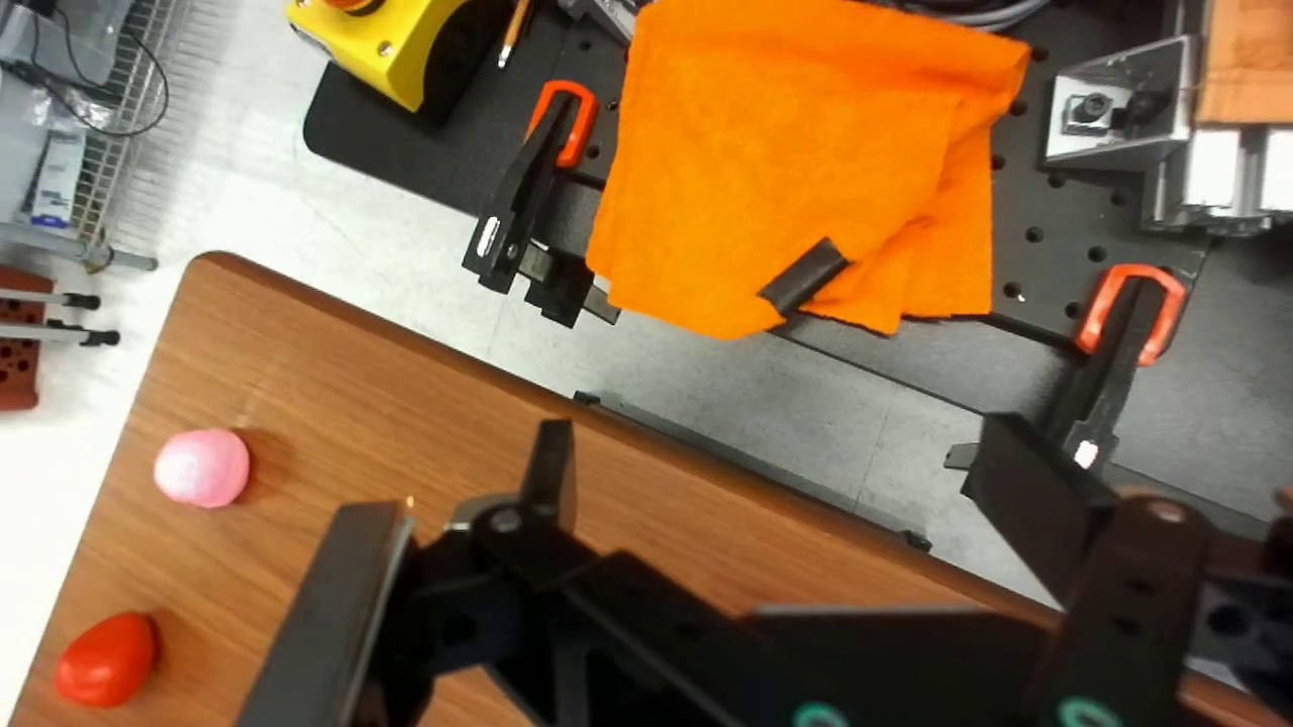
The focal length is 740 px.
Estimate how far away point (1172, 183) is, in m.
0.281
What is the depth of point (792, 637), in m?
0.088
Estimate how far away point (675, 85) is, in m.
0.339
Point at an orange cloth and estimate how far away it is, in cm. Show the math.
Position in the image: (797, 151)
Opposite edges: (618, 144), (992, 202)
Apparent size = √((992 − 618)² + (202 − 144)²) = 378 px
Physical size ≈ 16.7 cm
Depth = focal length × physical size / apparent size = 740 × 16.7 / 378 = 32.7 cm
